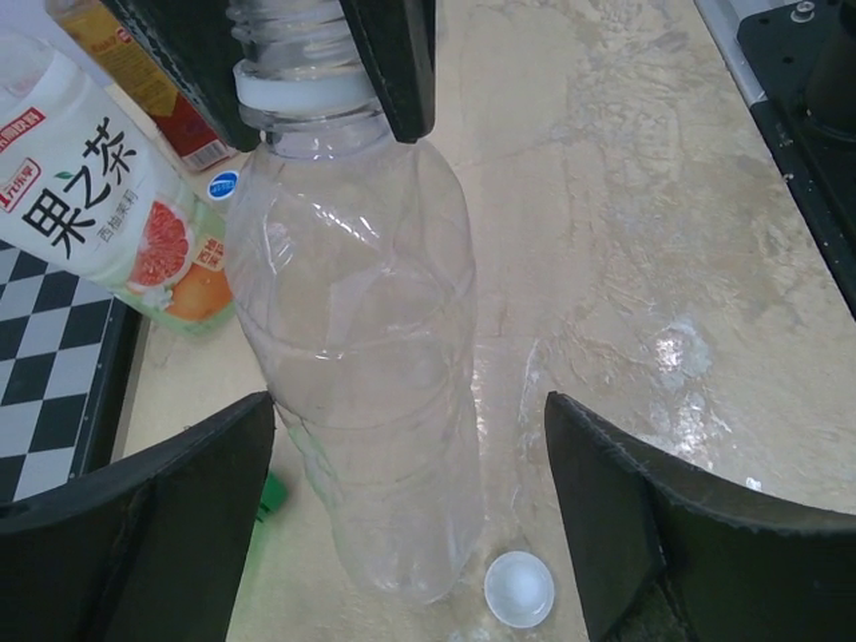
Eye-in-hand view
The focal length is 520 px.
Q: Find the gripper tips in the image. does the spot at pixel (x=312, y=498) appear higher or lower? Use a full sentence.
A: In the image, the spot at pixel (x=312, y=498) appears lower than the gripper tips.
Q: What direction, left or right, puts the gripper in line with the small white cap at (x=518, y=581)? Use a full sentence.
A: The lateral correction needed for the small white cap at (x=518, y=581) is to the right.
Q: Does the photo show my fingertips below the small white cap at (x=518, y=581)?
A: No.
